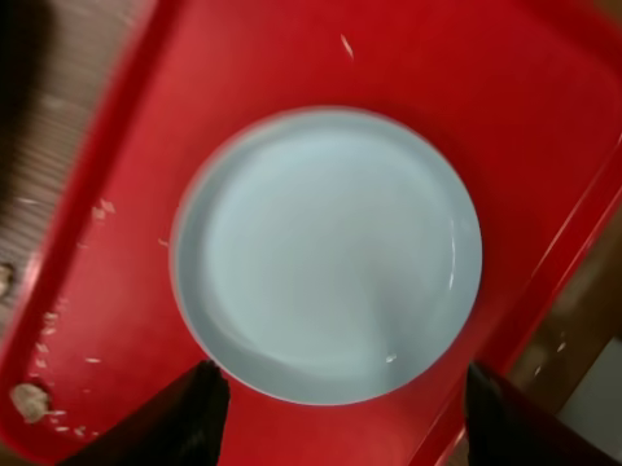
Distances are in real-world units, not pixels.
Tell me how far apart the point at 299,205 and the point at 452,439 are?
0.208 m

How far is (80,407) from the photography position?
0.966 feet

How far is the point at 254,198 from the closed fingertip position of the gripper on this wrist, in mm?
179

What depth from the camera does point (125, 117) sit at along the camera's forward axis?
25.1cm

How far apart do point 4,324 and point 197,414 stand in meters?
0.266

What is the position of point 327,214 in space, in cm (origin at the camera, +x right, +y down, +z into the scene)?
(1.1, -1.2, 26.3)

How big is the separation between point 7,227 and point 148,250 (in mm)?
83

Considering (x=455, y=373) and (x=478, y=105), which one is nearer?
(x=478, y=105)

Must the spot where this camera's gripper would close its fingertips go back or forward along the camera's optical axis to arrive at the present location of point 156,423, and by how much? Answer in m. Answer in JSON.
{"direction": "back", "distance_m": 0.028}

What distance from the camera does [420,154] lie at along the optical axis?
0.251 m

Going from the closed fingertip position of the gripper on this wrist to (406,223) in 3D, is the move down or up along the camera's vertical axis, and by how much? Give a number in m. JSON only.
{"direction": "up", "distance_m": 0.040}

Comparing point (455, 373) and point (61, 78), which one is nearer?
point (61, 78)

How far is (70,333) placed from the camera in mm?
282

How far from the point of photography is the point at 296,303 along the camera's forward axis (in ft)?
0.900

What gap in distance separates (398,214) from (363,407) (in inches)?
5.60

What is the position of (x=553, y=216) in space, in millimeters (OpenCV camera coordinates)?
(163, -11, 268)

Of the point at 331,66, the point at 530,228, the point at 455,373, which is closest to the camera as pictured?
the point at 331,66

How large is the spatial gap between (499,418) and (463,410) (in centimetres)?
26.0

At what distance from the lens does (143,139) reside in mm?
255

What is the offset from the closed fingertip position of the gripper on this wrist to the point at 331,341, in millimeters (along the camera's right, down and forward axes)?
(7, 39, 187)

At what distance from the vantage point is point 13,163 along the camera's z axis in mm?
258

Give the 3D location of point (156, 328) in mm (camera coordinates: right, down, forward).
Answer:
(-100, 62, 281)

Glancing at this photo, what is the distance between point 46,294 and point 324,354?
18.0cm

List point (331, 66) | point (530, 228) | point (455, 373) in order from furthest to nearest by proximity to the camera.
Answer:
point (455, 373), point (530, 228), point (331, 66)

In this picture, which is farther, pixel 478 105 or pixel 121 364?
pixel 121 364

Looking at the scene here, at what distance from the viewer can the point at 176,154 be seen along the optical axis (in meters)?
0.256

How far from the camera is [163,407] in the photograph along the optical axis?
7.2 cm
